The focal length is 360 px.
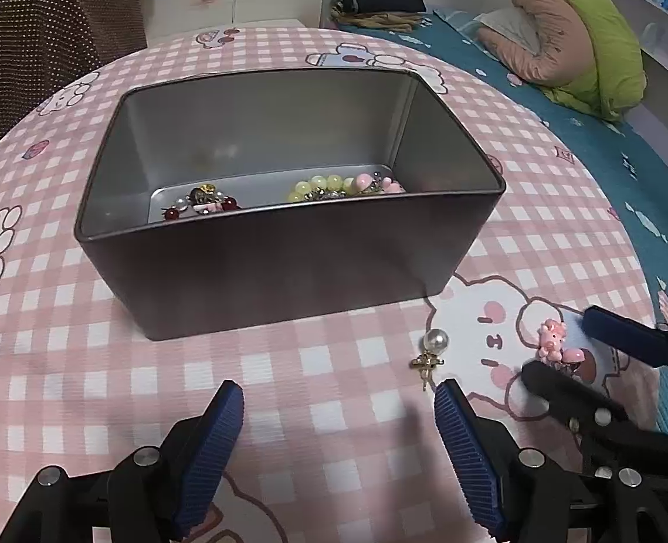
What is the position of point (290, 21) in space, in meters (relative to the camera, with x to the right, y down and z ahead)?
(-0.190, -1.055, 1.261)

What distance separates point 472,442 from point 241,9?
1636 millimetres

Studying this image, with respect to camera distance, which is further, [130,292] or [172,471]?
[130,292]

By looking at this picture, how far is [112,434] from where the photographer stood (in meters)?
0.116

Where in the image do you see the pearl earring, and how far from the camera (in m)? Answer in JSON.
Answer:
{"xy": [433, 350], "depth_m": 0.148}

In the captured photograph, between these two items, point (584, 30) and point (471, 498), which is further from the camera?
point (584, 30)

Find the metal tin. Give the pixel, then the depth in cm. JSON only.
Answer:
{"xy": [282, 253], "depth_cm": 11.5}

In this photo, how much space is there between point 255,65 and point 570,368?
13.32 inches

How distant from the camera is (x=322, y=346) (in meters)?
0.150

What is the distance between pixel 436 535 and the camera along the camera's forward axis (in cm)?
10.8

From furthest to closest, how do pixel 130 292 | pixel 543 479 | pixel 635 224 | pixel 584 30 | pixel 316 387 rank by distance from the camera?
pixel 584 30, pixel 635 224, pixel 316 387, pixel 130 292, pixel 543 479

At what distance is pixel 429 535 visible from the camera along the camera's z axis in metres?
0.108

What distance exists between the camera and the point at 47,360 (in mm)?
127

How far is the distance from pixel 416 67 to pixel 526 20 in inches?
50.27

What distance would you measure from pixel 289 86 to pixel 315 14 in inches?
61.49

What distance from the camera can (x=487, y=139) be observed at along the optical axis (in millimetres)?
262

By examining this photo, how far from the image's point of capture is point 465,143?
0.444 ft

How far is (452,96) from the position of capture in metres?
0.299

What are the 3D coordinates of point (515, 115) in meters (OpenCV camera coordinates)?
(0.175, -0.155, 0.301)
